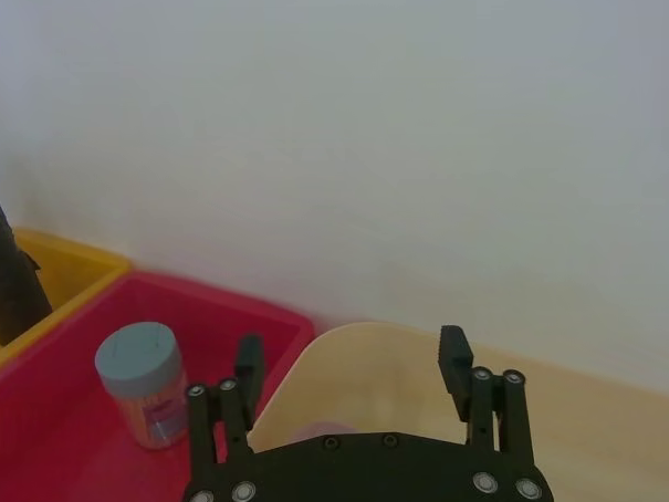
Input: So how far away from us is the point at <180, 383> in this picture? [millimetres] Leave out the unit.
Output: 294
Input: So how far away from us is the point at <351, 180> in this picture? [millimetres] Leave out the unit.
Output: 268
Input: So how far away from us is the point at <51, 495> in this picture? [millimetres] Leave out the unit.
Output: 280
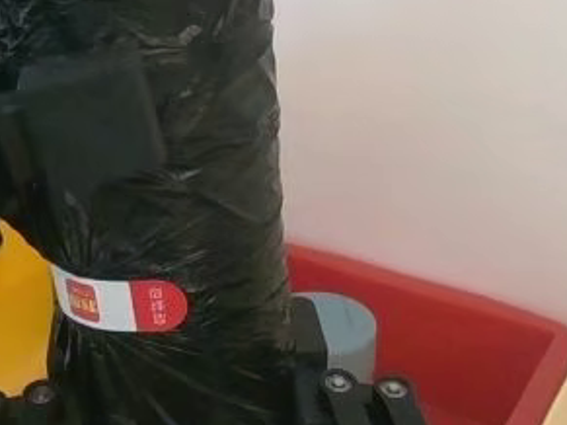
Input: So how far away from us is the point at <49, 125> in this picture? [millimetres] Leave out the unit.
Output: 112
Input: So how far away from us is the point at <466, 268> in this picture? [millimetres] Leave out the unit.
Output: 420
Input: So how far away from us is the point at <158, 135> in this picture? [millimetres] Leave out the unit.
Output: 114
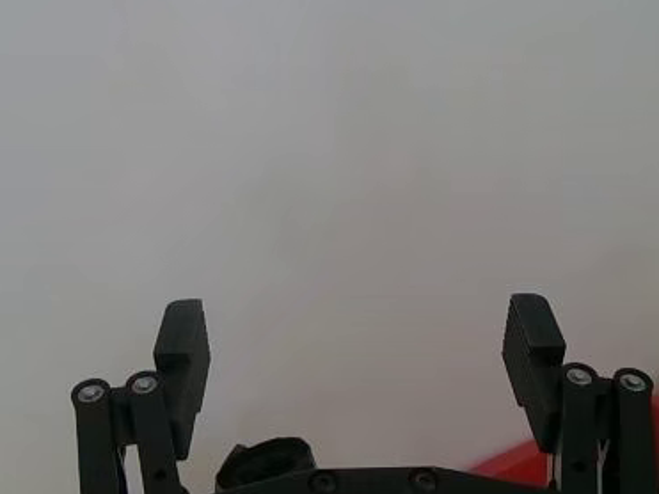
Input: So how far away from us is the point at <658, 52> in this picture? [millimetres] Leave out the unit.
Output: 417
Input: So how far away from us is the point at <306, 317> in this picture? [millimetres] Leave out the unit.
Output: 394
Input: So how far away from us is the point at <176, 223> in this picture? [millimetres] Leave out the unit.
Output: 360
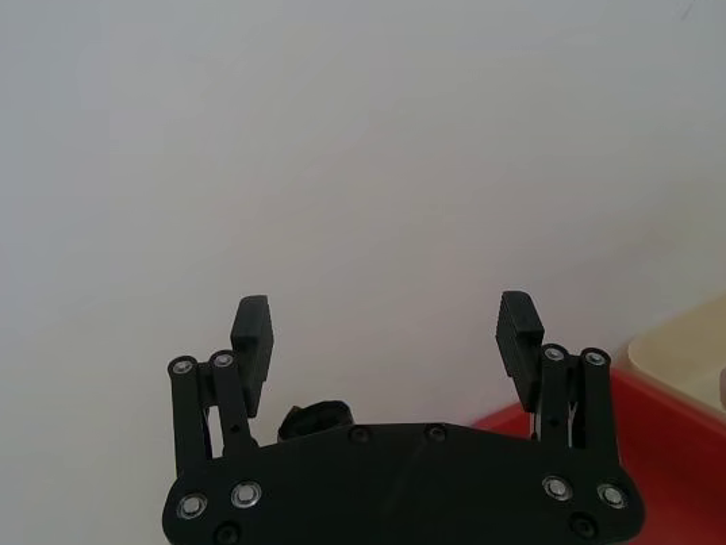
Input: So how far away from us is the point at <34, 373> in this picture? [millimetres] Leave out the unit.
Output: 326
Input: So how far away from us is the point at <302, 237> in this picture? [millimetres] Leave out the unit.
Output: 374
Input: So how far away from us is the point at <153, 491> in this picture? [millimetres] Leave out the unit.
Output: 368
